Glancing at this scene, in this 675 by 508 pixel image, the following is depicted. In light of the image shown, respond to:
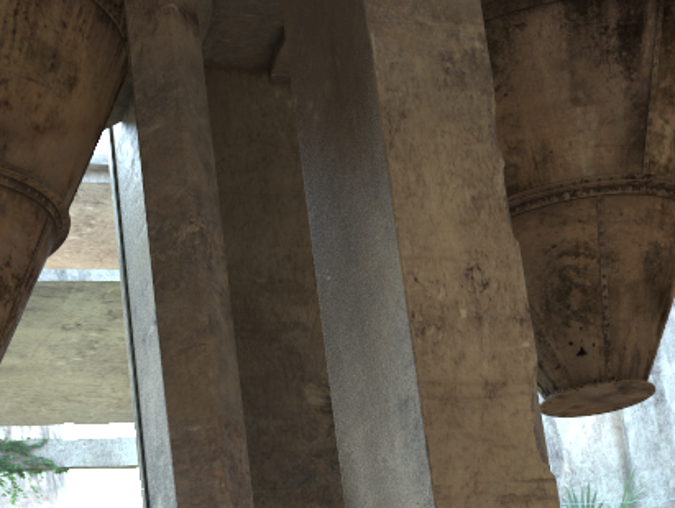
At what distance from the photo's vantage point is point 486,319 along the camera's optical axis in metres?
6.83

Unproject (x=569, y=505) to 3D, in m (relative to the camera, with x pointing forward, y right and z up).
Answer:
(53.60, 8.67, -9.32)

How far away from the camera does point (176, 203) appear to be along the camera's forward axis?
324 inches

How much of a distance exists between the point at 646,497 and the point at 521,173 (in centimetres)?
4607

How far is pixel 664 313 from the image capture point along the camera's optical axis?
10.4 metres

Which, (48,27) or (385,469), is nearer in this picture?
(385,469)

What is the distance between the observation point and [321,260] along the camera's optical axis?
25.6 feet

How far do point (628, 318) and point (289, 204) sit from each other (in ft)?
8.46

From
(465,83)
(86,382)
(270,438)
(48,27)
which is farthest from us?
(86,382)

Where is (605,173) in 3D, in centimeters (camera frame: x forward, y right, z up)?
(1009, 179, 51)

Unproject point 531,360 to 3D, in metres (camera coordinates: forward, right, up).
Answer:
(6.82, 0.90, -0.50)

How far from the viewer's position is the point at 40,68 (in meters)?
8.90

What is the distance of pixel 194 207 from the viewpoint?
8.18 meters

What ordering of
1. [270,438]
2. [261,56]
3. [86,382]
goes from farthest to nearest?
[86,382] > [261,56] > [270,438]

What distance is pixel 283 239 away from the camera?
10711mm

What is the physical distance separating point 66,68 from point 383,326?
3174mm

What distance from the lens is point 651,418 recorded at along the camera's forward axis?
5626cm

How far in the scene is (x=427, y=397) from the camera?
6.56 metres

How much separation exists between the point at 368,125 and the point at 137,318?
4.21 metres

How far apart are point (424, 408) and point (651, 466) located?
50.7 metres

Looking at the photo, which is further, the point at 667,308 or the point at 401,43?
the point at 667,308

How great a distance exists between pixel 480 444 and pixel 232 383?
1.89 m
